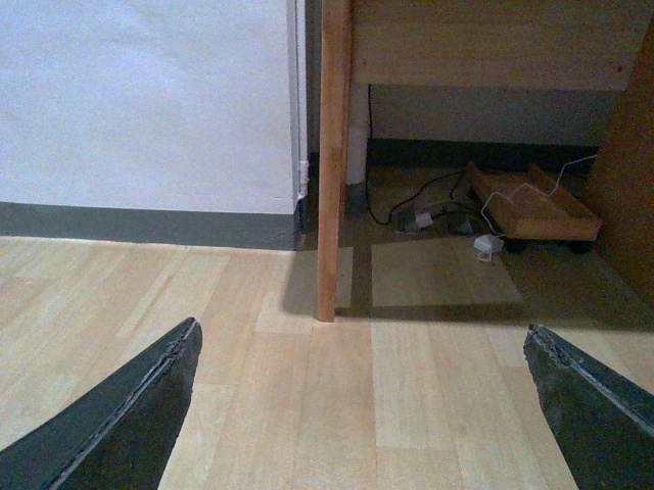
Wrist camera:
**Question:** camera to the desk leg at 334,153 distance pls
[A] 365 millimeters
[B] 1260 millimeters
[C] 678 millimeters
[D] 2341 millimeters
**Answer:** C

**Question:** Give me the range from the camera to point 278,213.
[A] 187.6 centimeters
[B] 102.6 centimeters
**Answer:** B

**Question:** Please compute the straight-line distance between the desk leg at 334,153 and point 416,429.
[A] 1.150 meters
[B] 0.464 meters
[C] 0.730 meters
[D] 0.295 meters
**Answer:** B

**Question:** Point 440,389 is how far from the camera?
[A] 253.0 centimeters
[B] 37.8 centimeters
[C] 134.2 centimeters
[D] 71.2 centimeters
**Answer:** D

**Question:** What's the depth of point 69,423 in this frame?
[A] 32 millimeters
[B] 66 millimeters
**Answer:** B

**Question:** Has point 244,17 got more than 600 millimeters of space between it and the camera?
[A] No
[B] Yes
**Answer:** B

